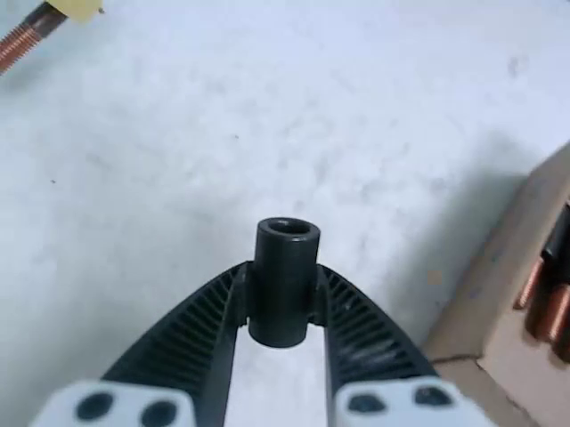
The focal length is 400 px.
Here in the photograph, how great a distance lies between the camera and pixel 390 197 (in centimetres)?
22.2

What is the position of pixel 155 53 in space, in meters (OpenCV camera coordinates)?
(-0.082, -0.094, 0.237)

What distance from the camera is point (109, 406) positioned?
73 millimetres

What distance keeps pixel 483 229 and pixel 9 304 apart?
23.0 cm

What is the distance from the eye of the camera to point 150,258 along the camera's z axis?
182 mm

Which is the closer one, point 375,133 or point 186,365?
point 186,365

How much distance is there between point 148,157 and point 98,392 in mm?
150

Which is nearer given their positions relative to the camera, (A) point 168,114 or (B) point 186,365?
(B) point 186,365

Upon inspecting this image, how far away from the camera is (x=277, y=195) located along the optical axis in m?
0.209

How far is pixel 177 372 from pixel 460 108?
0.247 metres

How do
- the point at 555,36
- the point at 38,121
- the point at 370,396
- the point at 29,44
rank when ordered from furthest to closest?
the point at 555,36
the point at 38,121
the point at 29,44
the point at 370,396

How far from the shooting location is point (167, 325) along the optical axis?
0.327ft

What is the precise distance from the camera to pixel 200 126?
0.219 m

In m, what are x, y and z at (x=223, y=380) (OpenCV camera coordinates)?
(-0.017, 0.041, 0.098)

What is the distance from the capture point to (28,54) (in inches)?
8.66

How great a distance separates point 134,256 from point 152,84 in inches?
4.04

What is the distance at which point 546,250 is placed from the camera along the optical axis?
20.5cm

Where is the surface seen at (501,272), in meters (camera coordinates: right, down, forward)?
(0.089, 0.025, 0.173)

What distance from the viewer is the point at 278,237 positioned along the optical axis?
0.119 meters

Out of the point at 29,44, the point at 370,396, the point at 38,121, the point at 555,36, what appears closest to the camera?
the point at 370,396

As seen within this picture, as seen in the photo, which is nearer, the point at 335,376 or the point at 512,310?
the point at 335,376

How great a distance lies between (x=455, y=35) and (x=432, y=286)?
20.3 centimetres

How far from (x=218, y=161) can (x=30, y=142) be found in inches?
3.55
